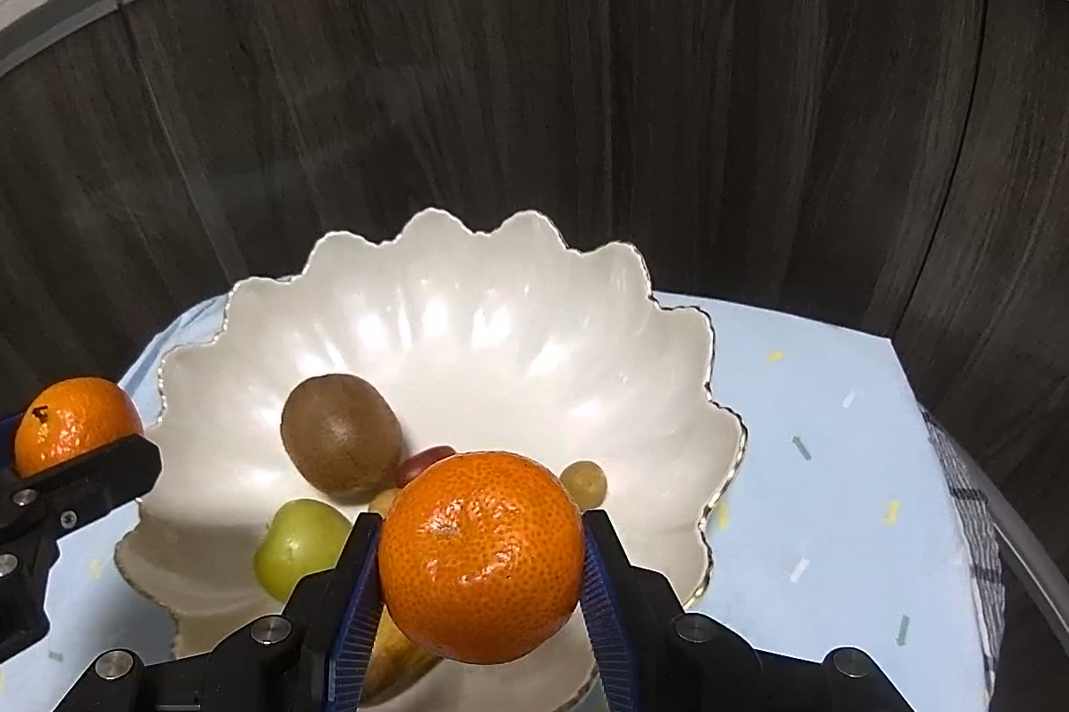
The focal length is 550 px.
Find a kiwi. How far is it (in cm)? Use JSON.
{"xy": [341, 434], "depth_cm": 24.0}
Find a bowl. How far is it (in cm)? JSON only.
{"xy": [508, 337], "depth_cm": 31.3}
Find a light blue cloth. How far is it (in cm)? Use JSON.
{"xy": [838, 541], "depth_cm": 21.5}
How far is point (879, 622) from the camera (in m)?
0.182
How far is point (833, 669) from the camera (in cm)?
6.1
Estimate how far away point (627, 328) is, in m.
0.267
